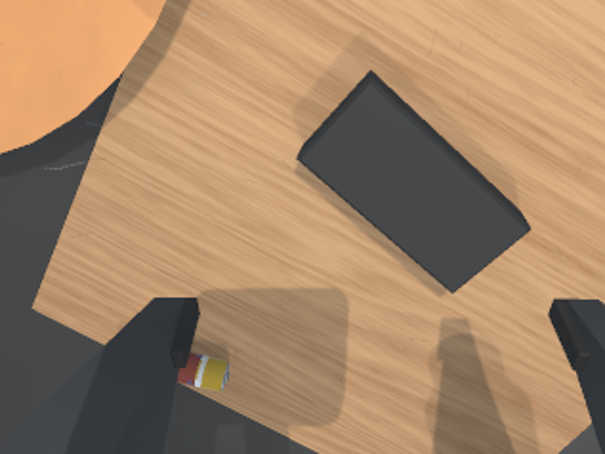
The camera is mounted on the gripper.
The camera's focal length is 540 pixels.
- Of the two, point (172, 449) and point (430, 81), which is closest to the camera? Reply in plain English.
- point (430, 81)
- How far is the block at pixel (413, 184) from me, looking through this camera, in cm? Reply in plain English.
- Depth: 18.8 centimetres.
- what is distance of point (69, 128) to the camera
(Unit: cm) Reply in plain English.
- Roughly 22.1 centimetres.
